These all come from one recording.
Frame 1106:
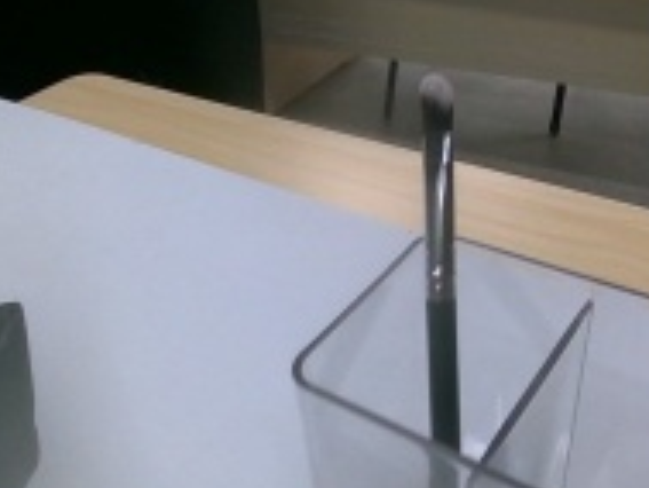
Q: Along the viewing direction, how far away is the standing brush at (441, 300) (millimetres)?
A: ~176 mm
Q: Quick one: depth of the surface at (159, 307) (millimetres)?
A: ~334 mm
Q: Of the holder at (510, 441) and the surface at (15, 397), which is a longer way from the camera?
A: the holder at (510, 441)
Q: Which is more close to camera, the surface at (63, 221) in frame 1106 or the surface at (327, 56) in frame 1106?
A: the surface at (63, 221) in frame 1106
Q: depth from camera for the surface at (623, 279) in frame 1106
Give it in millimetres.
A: ~356 mm
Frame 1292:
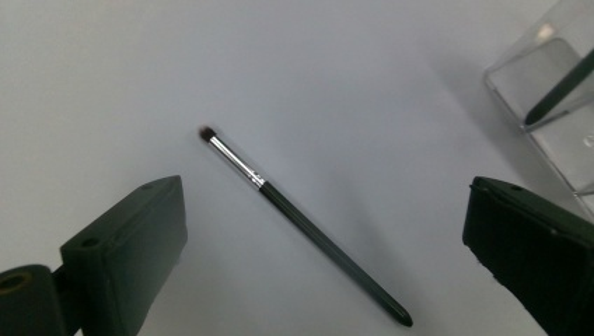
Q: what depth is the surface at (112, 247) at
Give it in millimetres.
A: ~55 mm
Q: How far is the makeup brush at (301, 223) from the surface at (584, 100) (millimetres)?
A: ~157 mm
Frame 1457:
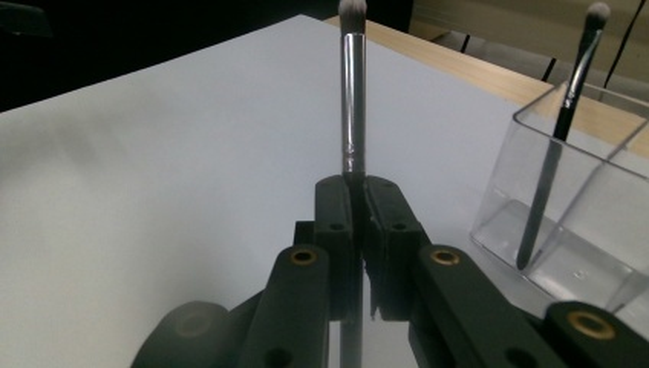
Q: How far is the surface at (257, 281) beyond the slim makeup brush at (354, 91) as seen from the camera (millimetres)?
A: ~123 mm
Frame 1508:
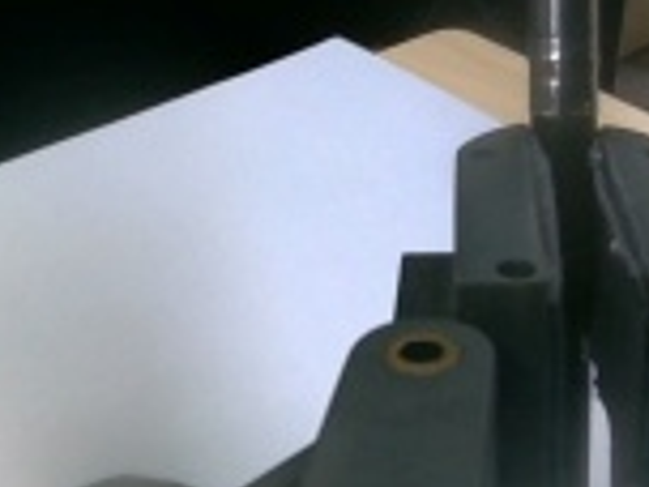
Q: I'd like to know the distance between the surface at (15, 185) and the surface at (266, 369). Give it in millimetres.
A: ~227 mm
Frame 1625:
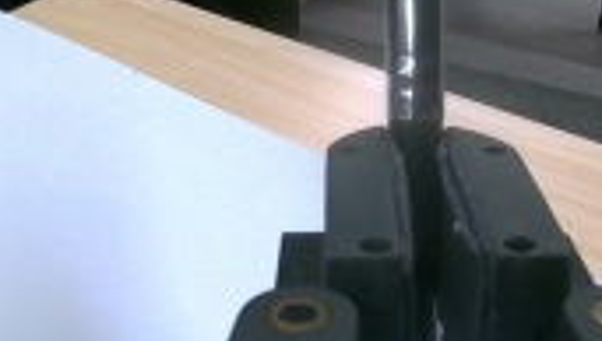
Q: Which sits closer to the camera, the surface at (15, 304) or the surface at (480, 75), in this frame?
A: the surface at (15, 304)
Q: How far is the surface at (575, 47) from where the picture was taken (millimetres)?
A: ~1654 mm
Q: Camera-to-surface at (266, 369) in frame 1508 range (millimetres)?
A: ~402 mm
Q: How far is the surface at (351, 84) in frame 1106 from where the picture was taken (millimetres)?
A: ~2110 mm
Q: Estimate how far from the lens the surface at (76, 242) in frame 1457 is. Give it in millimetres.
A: ~259 mm
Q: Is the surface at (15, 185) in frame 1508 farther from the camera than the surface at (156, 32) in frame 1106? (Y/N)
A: N
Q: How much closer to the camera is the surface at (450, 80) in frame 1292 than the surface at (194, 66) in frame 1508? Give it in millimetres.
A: 798 mm
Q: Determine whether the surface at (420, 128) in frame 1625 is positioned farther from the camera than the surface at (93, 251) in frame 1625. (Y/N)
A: N
